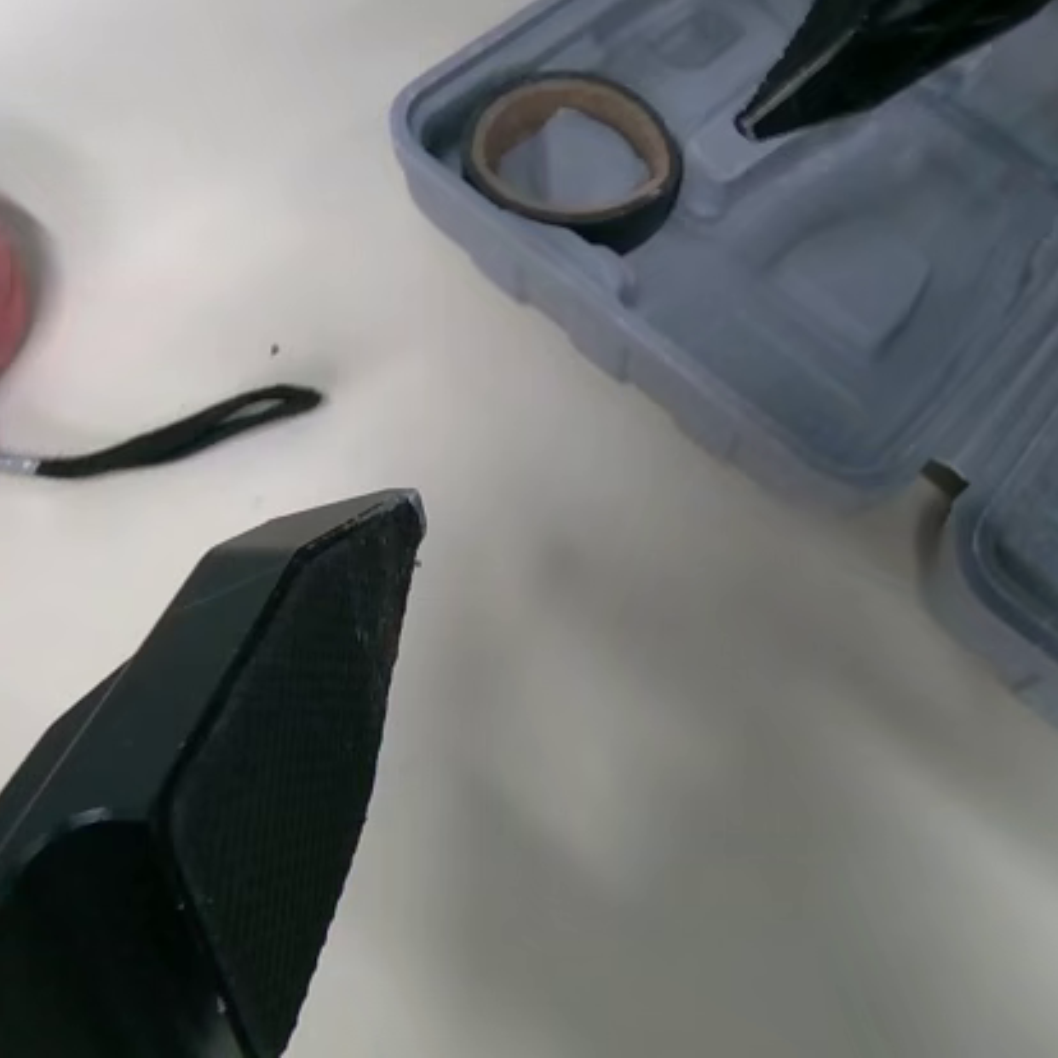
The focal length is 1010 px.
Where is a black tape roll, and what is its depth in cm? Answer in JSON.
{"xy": [622, 226], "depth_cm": 18.9}
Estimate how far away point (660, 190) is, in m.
0.194
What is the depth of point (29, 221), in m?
0.184
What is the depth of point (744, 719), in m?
0.164
